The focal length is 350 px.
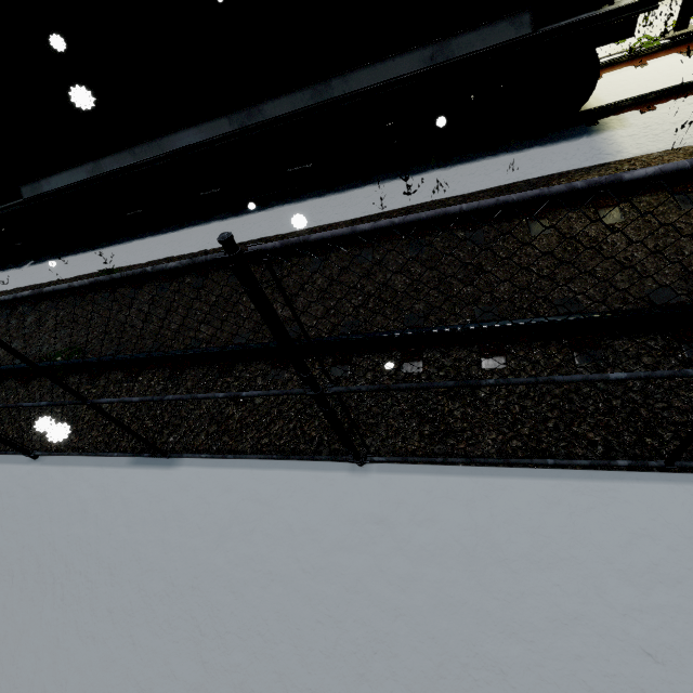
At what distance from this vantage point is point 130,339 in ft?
17.1

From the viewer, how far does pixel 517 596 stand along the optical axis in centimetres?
209

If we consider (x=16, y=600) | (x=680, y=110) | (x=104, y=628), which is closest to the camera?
(x=104, y=628)

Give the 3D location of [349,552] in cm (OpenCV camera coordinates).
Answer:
(2, 150, 251)

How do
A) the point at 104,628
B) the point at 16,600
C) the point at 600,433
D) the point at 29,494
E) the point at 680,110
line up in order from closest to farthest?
the point at 600,433
the point at 104,628
the point at 16,600
the point at 29,494
the point at 680,110

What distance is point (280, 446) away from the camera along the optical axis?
3.01 meters

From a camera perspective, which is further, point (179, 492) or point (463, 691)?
point (179, 492)

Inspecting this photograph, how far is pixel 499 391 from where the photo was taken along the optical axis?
2.91 metres

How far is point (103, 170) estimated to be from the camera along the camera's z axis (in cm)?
686

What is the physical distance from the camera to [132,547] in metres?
3.04

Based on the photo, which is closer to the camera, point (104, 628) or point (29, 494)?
point (104, 628)

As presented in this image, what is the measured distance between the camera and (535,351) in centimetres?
302

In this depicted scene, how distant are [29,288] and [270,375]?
26.8 feet

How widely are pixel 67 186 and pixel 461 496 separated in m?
9.24

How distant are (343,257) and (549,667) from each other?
4480 mm

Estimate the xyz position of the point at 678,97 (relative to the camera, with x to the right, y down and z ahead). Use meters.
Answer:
(4.88, -3.66, 5.10)

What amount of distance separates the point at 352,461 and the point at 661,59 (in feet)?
29.6

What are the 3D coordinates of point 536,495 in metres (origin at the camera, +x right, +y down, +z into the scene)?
(1.33, 1.04, 2.42)

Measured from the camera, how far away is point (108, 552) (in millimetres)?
3113

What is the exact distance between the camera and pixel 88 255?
27.5 ft

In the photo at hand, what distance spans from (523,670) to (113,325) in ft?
21.2

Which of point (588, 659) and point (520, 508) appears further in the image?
point (520, 508)

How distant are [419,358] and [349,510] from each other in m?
1.47
